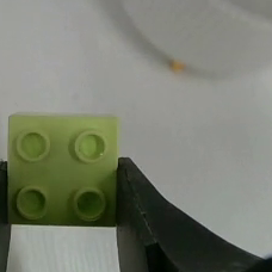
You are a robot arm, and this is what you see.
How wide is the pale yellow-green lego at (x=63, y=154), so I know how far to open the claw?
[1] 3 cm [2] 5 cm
[1] 3 cm
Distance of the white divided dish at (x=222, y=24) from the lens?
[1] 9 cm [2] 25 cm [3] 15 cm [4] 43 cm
[2] 25 cm
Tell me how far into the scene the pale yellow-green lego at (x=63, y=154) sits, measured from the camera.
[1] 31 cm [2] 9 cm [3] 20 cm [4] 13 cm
[4] 13 cm
